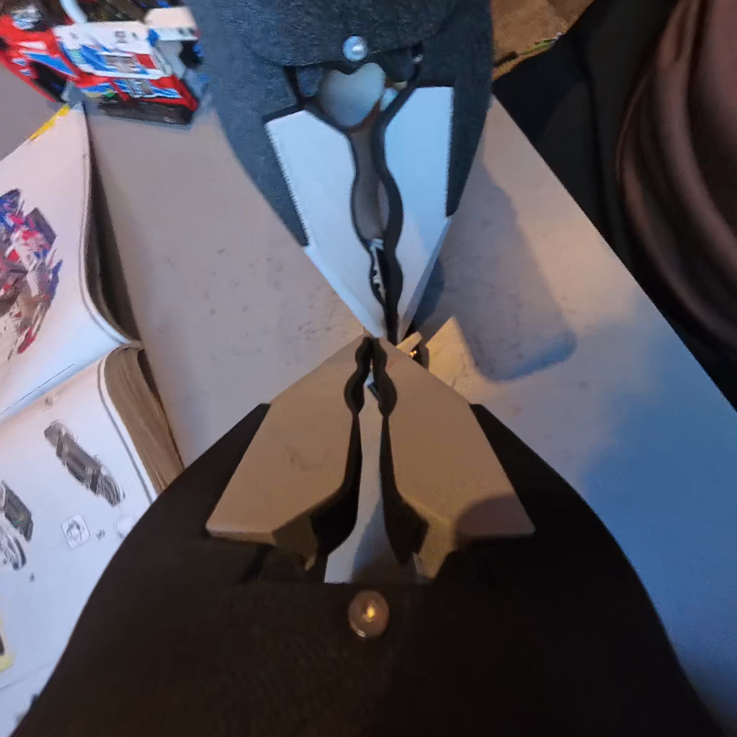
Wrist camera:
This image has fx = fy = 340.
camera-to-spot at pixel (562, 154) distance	27 cm
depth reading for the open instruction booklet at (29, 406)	22 cm
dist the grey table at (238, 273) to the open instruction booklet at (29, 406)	16 cm
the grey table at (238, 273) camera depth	23 cm
